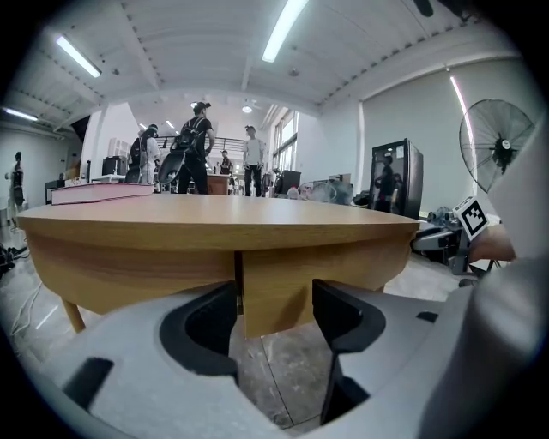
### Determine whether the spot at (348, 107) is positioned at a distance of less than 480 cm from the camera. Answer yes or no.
yes

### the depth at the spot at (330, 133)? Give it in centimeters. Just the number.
253.8

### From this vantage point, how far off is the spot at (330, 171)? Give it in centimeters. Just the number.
264.1

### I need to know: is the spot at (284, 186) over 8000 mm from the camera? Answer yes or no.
no

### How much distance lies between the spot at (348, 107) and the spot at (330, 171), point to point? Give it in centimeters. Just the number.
145.2

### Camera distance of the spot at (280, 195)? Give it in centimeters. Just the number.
279.1

